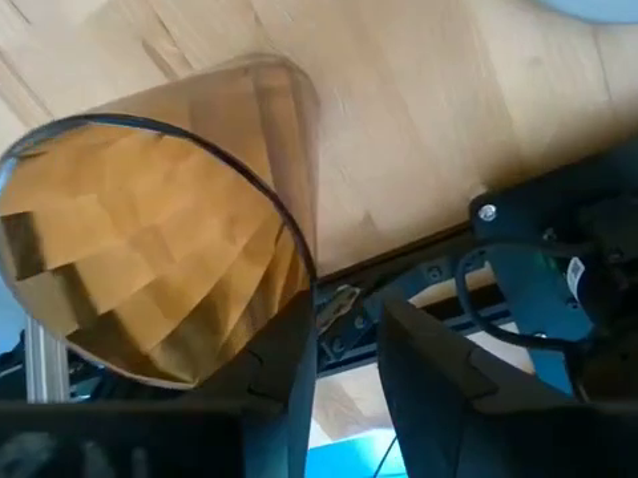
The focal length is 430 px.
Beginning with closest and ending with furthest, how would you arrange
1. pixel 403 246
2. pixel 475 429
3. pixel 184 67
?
1. pixel 475 429
2. pixel 184 67
3. pixel 403 246

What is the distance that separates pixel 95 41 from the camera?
237mm

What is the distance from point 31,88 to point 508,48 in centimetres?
27.0

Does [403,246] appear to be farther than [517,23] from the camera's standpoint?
Yes

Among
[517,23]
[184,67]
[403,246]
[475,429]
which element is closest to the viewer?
[475,429]

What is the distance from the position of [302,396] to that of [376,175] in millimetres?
204

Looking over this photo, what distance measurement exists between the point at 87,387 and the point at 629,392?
1.183ft

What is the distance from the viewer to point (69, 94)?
0.255 m

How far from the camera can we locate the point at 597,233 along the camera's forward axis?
0.215m

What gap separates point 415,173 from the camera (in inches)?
10.10

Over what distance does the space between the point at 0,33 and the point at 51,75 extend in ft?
0.106

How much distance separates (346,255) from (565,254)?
12.8 cm

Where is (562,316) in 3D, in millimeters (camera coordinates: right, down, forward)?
(143, 46, 258)

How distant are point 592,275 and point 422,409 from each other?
18.5 centimetres

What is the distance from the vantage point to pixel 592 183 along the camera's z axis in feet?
0.721

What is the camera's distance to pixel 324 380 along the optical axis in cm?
33.1

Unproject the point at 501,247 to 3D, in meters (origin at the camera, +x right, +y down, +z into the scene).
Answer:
(0.099, 0.005, 0.238)

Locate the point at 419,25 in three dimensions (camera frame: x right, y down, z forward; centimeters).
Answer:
(5.0, -10.6, 21.6)

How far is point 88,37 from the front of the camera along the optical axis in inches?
9.31

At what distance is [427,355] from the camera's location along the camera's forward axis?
0.249 feet

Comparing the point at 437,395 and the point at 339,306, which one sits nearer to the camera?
the point at 437,395

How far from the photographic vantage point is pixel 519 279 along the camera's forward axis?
0.818 ft

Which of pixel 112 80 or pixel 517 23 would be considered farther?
pixel 112 80
